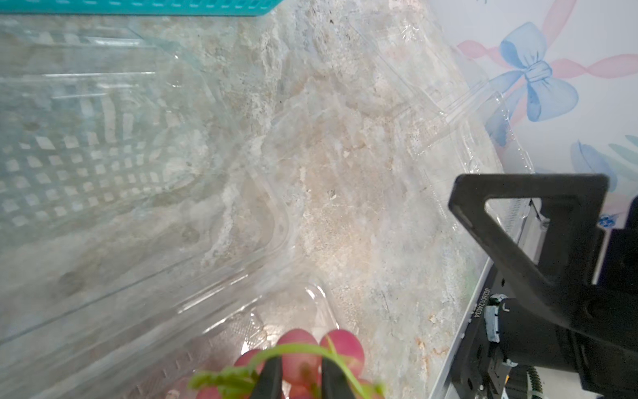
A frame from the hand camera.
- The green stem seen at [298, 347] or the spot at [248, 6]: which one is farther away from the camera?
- the spot at [248, 6]
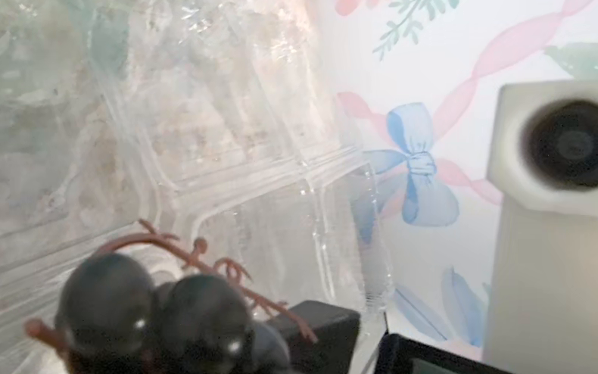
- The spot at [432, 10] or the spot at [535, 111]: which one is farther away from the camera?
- the spot at [432, 10]
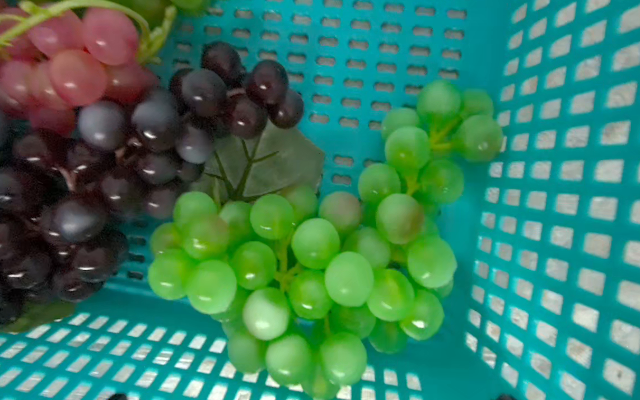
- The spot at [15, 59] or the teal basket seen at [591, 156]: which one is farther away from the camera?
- the spot at [15, 59]
